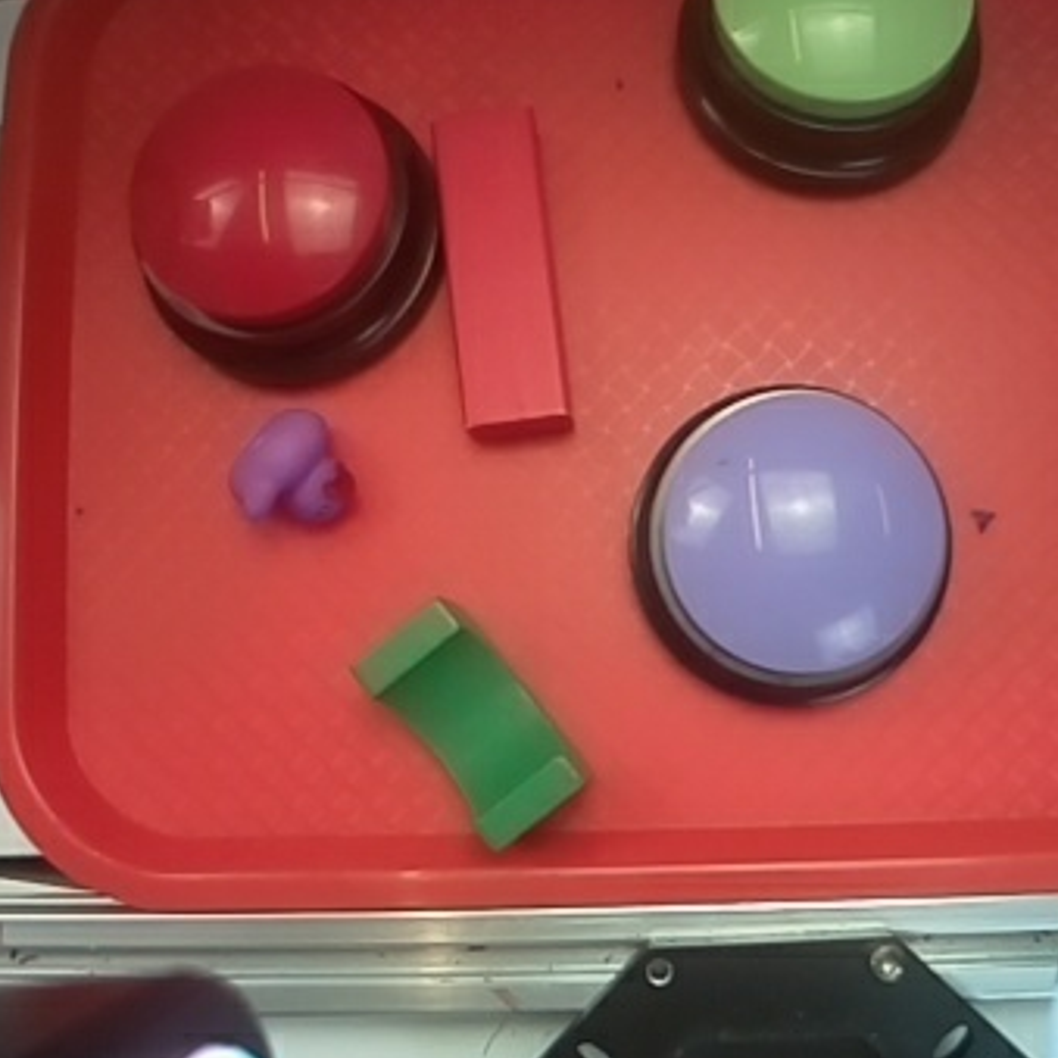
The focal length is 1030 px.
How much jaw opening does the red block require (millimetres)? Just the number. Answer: 30
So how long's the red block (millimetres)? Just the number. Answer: 93
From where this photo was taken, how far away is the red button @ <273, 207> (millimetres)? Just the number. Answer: 260
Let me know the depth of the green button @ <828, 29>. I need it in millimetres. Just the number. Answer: 267
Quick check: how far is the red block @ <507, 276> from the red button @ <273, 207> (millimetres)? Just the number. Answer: 63
